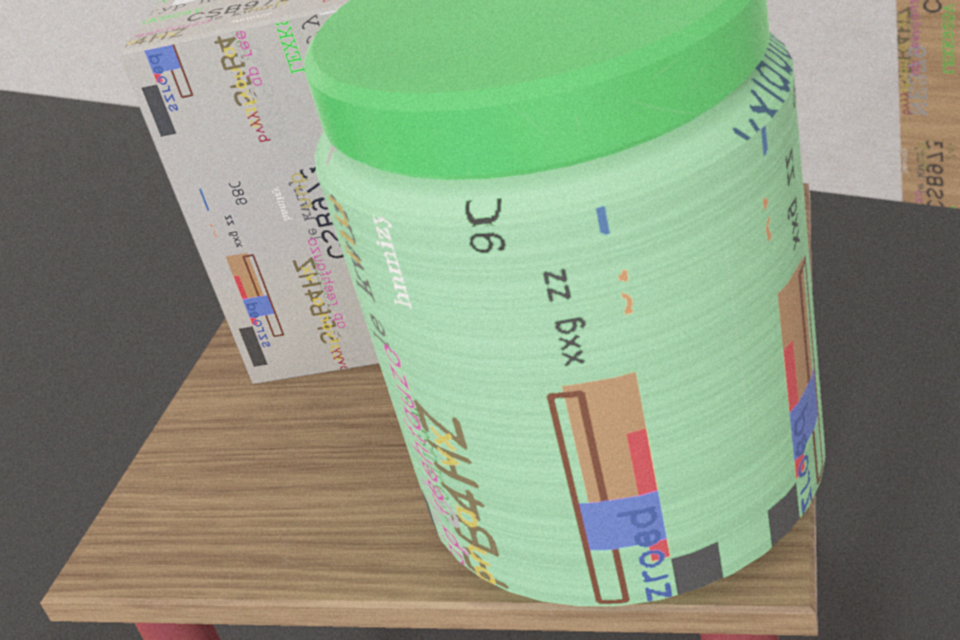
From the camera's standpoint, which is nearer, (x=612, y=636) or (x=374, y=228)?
(x=374, y=228)

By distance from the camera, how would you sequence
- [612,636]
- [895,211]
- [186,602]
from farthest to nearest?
[895,211], [612,636], [186,602]

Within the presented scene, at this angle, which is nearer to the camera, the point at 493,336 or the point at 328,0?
the point at 493,336

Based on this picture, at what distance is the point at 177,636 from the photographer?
290 millimetres

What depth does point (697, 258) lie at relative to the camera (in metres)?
0.191

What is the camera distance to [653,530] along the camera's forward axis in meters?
0.218

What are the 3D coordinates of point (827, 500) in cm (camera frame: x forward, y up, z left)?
(42.5, -6.4, -12.3)

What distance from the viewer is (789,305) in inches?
8.36

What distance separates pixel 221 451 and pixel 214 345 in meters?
0.053

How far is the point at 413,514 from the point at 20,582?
0.281 m

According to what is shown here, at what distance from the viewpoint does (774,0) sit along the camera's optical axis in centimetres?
289.2

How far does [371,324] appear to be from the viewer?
22.3 centimetres

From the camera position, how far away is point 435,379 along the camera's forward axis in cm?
21.1

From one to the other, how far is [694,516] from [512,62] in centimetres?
9.0

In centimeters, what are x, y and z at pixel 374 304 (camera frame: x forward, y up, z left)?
(21.4, 0.3, 1.9)

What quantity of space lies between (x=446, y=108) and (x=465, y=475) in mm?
75

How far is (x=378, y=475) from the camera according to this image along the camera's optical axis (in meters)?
0.286

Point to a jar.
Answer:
(581,279)
